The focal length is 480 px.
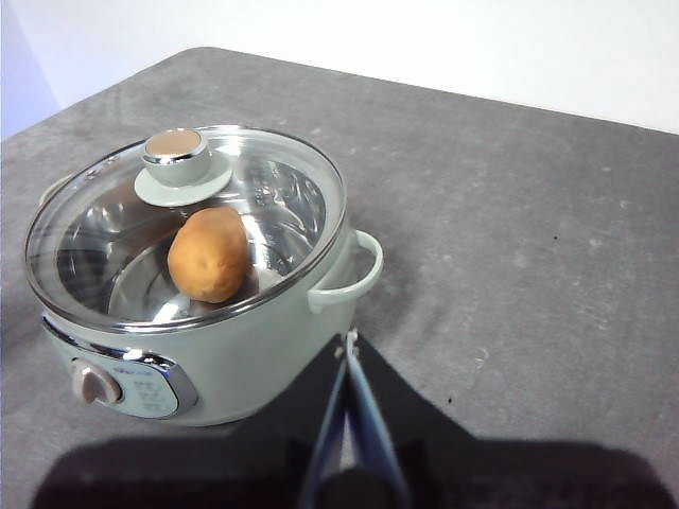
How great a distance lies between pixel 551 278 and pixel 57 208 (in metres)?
0.448

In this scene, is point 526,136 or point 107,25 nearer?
point 526,136

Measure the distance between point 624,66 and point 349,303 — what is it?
0.532 metres

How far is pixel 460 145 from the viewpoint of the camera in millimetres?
670

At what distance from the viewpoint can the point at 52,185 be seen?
65.0 centimetres

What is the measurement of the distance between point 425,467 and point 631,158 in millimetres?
687

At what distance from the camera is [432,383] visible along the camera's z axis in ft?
1.328

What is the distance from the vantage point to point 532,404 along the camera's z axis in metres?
0.385

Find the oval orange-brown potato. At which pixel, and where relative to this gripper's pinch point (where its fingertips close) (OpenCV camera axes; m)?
(209,252), offset (-0.111, -0.026, 0.252)

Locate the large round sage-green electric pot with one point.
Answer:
(201, 308)

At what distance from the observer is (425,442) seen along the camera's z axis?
6.1 cm

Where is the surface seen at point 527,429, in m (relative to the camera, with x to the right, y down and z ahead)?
(0.139, 0.137, 0.371)

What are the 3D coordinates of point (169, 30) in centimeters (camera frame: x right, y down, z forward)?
(-37.6, -47.0, 101.3)

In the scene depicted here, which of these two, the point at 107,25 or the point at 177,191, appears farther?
the point at 107,25

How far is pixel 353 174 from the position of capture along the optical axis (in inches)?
25.00

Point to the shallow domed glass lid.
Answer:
[271, 202]

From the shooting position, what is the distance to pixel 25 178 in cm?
67.0

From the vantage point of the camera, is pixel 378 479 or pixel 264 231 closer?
pixel 378 479

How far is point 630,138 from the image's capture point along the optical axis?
2.163 feet
